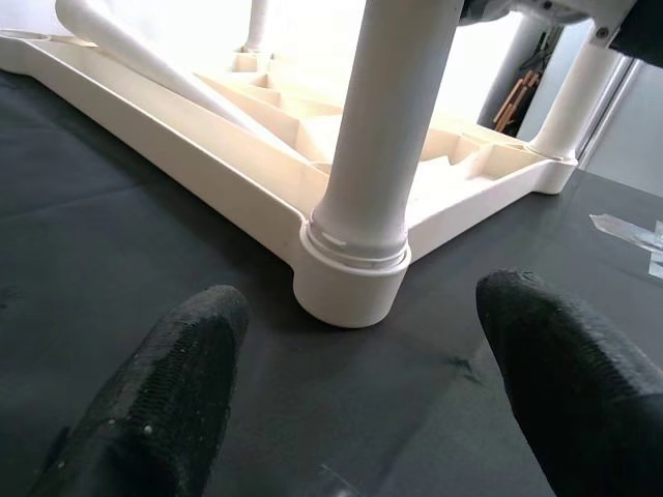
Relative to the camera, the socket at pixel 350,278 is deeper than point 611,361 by 134 millimetres.
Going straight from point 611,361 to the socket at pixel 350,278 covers 138 millimetres.
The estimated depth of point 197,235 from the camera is 255 millimetres.
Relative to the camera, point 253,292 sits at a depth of 223 millimetres.
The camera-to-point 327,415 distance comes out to 169 millimetres.
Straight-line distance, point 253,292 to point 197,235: 60 millimetres.
